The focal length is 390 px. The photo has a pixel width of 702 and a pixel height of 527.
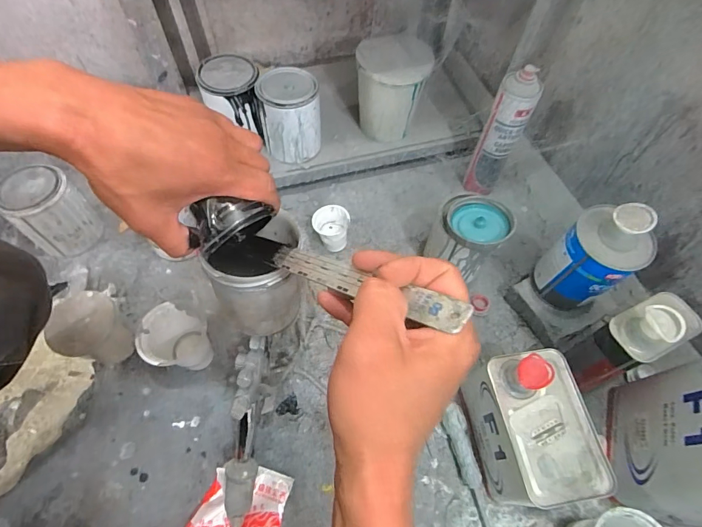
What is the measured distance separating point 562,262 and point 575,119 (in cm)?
32.5

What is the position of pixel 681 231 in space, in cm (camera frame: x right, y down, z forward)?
(50.3, -4.8, 59.3)

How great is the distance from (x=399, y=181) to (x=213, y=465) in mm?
623

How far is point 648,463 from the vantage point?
0.48 m

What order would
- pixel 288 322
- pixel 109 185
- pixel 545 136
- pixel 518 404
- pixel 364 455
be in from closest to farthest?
pixel 364 455, pixel 109 185, pixel 288 322, pixel 518 404, pixel 545 136

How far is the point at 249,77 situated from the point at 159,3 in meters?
0.24

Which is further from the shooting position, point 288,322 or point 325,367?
point 325,367

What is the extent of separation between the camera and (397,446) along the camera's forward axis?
7.64 inches

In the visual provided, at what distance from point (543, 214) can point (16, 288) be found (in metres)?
0.83

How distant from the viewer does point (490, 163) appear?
2.428 feet

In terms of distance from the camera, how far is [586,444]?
46.1 centimetres

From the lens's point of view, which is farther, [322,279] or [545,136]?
[545,136]

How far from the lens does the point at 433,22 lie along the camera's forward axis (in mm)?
696

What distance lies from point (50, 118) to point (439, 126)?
29.19 inches

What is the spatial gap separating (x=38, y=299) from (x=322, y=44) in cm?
83.8

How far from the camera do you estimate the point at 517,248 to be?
76.0cm

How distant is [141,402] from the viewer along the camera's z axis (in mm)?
594

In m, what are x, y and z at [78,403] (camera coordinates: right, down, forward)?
(-0.416, 0.213, 0.595)

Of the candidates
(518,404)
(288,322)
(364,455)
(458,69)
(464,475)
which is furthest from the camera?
(458,69)

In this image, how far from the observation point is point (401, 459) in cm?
19.4

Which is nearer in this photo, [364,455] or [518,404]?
[364,455]

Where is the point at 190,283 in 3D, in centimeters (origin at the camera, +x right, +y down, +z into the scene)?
(-28.6, 3.5, 69.8)

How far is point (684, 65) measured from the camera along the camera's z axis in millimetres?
526
